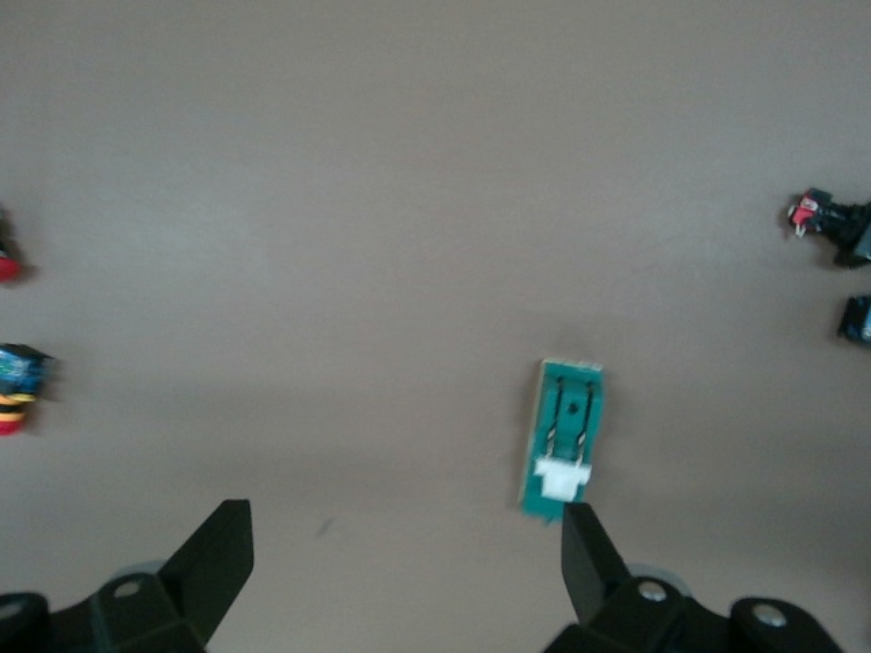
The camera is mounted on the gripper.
Does the switch at pixel 565,456 lie on the left-hand or right-hand side of the gripper?
right

how far ahead of the gripper tips is the switch at pixel 565,456 along its axis
Give it in mm.
approximately 223 mm

